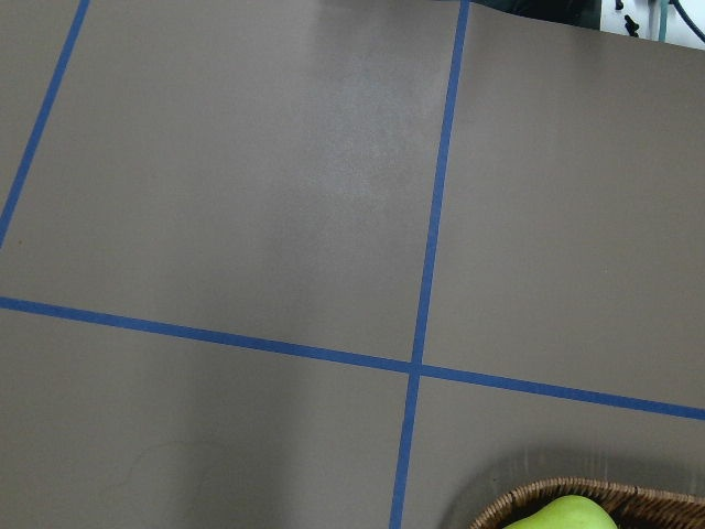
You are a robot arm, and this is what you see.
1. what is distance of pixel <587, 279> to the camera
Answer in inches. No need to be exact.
roughly 19 in
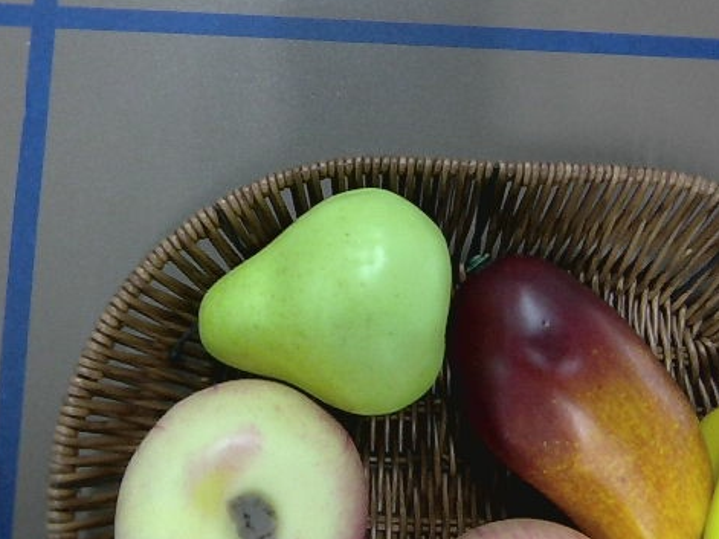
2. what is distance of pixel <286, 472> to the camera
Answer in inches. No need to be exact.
roughly 8 in
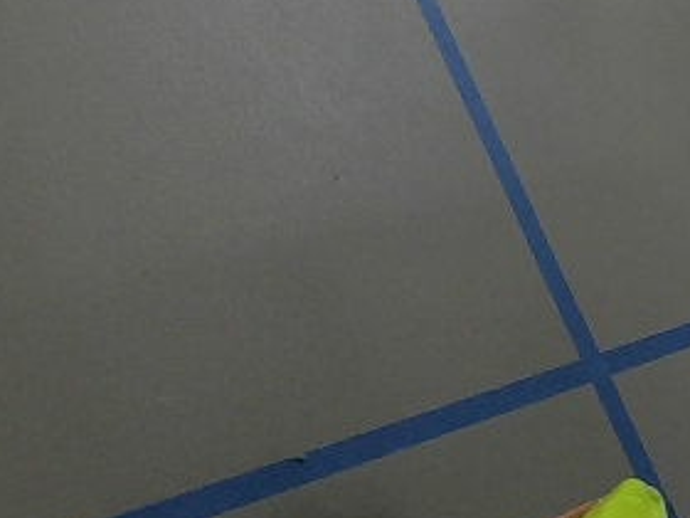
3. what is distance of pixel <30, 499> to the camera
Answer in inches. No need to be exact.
roughly 15 in
